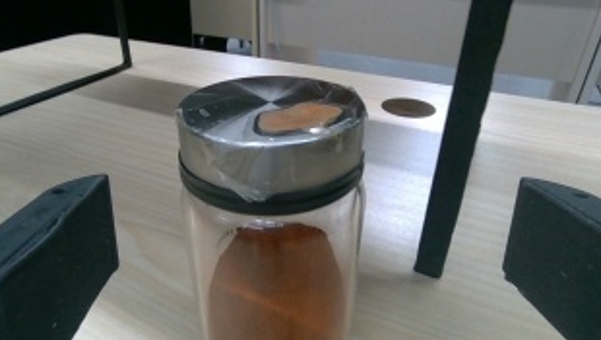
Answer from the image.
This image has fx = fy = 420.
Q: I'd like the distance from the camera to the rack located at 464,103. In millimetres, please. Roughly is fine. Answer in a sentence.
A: The rack located at 464,103 sits about 206 millimeters away.
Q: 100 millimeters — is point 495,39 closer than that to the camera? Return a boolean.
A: False
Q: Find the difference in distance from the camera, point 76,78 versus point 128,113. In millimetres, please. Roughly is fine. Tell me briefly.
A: Roughly 91 millimeters.
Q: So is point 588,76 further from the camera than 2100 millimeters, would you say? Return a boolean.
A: False
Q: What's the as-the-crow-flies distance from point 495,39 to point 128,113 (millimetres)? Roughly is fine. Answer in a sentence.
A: They're about 367 millimeters apart.
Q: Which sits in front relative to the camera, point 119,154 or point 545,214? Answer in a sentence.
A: The closer one is point 545,214.
